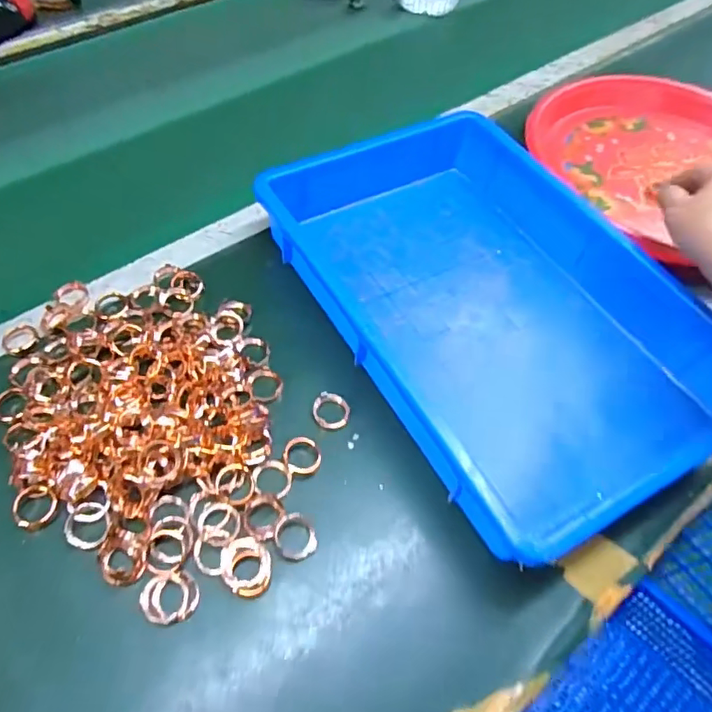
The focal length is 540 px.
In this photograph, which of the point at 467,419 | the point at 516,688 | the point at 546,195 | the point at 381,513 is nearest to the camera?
the point at 516,688

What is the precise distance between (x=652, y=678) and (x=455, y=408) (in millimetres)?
802

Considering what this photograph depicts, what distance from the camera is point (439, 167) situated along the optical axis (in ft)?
1.87

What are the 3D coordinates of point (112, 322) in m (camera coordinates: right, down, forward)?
(-0.199, -0.027, 0.427)

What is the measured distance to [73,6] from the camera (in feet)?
2.42

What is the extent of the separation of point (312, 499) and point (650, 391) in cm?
27.0

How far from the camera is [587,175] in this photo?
59.8 centimetres

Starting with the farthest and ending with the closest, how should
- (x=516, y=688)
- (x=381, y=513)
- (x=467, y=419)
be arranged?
(x=467, y=419), (x=381, y=513), (x=516, y=688)

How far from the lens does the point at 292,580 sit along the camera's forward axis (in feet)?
1.16

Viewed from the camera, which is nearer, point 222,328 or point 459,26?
point 222,328

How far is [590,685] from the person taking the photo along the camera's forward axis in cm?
93.2

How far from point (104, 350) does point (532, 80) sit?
23.71 inches

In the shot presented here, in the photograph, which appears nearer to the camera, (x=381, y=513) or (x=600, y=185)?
(x=381, y=513)

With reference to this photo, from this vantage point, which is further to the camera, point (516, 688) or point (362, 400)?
point (362, 400)

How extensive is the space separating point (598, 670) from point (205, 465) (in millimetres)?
891

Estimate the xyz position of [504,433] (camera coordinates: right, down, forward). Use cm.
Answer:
(10.9, 5.9, 41.8)

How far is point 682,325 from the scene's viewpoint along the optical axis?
1.412 feet

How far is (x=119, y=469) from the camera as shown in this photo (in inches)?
13.62

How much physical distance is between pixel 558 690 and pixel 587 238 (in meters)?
0.80

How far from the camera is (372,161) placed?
20.78 inches

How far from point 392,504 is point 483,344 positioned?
0.16 meters

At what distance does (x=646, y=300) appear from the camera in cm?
45.0

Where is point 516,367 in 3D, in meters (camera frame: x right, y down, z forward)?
(0.126, 0.010, 0.450)
